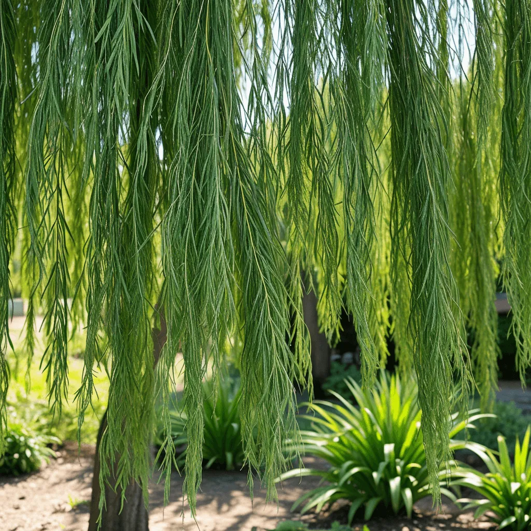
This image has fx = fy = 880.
- the clump of strap-leaved plant at <373, 448> overall length: 0.90 m
- camera range to the clump of strap-leaved plant at <373, 448>: 3.77 m
